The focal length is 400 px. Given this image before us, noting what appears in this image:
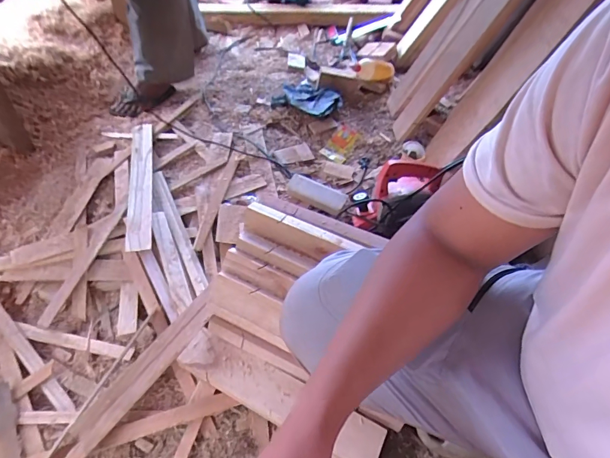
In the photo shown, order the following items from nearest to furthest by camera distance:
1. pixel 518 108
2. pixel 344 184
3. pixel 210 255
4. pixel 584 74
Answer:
pixel 584 74, pixel 518 108, pixel 210 255, pixel 344 184

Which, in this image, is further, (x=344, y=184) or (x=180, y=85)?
(x=180, y=85)

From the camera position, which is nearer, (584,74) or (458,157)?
(584,74)

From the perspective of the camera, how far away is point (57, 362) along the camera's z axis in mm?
788

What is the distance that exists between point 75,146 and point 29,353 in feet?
2.097

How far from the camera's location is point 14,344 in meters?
0.792

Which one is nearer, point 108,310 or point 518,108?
point 518,108

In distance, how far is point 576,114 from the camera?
0.264 m

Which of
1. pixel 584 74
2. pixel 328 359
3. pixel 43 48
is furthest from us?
pixel 43 48

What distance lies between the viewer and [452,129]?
1.048 metres

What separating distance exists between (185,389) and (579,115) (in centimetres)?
74.9

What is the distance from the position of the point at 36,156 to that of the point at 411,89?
108.8cm

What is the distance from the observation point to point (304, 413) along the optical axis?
1.180ft

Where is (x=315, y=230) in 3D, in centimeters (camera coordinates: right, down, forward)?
(2.1, 0.3, 81.2)

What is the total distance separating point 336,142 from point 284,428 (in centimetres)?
99.4

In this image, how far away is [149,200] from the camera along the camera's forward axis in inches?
39.89

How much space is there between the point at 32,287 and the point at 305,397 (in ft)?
2.640

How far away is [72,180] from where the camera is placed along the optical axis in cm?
113.0

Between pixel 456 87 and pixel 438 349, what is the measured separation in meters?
1.108

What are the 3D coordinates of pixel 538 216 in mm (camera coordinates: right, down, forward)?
(192, -11, 328)

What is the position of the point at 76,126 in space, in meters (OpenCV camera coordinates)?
(-0.691, -0.312, 1.212)

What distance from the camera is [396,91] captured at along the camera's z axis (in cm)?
128.9

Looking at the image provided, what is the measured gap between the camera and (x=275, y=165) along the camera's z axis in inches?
45.35
